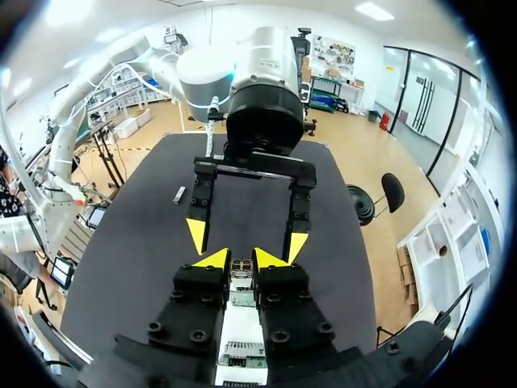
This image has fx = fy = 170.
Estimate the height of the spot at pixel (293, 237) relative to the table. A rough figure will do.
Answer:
6 inches.
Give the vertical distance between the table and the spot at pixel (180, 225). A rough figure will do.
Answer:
0 inches.
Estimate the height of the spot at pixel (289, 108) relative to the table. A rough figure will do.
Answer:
11 inches.
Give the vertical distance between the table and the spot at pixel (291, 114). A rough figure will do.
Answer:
10 inches.
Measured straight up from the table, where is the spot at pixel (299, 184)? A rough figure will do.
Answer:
7 inches.
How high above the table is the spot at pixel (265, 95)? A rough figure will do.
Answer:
11 inches.
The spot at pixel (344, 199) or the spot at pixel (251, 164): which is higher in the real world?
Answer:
The spot at pixel (251, 164).
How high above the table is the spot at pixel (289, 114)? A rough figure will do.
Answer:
10 inches.
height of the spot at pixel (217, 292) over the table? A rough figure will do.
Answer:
9 inches.
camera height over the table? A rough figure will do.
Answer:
12 inches.
